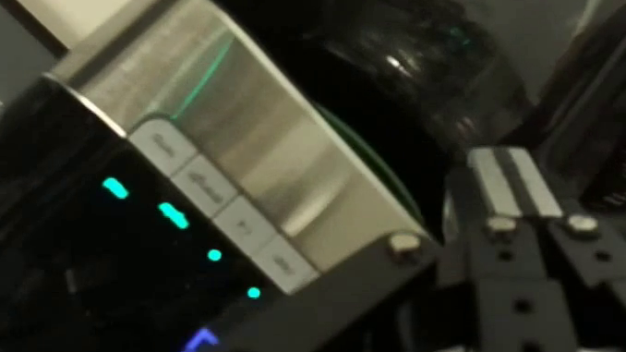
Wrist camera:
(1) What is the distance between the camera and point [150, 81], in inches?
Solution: about 8.1 inches
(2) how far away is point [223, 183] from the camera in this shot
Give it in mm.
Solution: about 209 millimeters
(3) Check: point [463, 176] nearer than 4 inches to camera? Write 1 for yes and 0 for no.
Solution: 0
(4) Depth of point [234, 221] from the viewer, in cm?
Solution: about 21.1 centimeters
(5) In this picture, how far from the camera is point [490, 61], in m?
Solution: about 0.260 meters
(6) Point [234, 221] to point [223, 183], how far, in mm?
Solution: about 12 millimeters
